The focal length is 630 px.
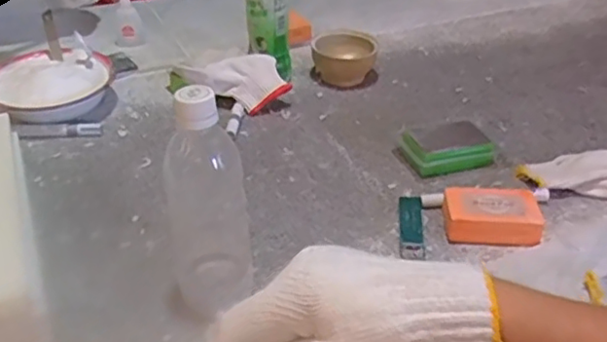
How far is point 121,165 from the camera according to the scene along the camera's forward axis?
0.739 metres

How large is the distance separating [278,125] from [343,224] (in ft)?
0.674

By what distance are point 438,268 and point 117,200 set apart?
46.1cm

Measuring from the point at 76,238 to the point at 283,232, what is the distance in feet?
0.682

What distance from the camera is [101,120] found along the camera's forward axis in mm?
814

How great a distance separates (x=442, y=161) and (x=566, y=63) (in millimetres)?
395

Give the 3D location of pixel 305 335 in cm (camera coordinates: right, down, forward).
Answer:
(0.1, 8.0, 30.6)

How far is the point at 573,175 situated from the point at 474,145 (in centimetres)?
11.2

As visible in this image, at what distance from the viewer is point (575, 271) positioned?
0.595 meters

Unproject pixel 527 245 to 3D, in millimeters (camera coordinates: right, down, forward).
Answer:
(228, 75, 641)

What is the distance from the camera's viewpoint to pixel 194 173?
491mm

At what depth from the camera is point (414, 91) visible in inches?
36.26

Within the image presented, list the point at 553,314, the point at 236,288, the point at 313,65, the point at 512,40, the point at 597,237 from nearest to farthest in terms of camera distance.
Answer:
the point at 553,314
the point at 236,288
the point at 597,237
the point at 313,65
the point at 512,40

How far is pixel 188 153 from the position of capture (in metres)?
0.483

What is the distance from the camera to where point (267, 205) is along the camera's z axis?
0.692 metres

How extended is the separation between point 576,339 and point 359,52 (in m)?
0.689

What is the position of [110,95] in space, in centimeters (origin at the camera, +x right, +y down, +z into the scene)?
(-26.8, -10.4, 86.7)

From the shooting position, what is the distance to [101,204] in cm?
67.3

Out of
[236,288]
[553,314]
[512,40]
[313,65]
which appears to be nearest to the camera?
[553,314]

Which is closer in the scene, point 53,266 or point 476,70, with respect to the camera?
point 53,266

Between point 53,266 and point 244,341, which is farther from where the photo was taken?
point 53,266

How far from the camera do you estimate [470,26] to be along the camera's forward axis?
111.5 centimetres

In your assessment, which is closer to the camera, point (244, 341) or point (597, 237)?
point (244, 341)
